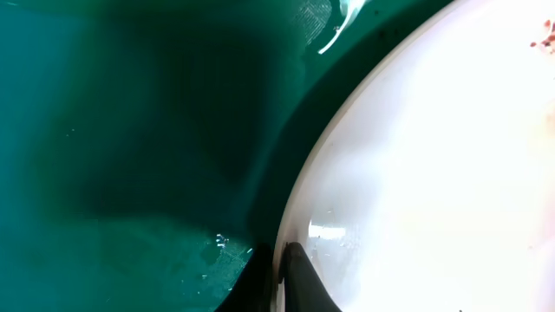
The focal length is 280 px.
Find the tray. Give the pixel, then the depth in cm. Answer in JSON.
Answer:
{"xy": [130, 130], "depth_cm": 8.2}

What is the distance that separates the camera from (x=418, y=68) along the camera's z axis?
0.079m

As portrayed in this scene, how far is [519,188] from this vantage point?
0.311 feet

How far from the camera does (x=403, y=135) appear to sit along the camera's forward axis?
0.085m

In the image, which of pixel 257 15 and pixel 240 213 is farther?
pixel 240 213

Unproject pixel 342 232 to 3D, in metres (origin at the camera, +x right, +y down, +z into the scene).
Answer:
(0.021, 0.025, 0.094)

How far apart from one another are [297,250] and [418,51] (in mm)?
67

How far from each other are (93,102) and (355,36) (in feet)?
0.245

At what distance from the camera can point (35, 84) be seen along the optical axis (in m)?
0.075

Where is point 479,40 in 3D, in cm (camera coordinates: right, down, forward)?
(5.6, -3.3, 7.8)

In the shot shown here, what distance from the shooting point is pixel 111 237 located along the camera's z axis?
9.3cm

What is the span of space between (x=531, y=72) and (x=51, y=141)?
0.467 ft

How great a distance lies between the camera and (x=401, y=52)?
77 mm

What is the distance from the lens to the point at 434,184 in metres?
0.091

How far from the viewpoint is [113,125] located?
0.266 feet

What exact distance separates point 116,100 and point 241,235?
57 mm
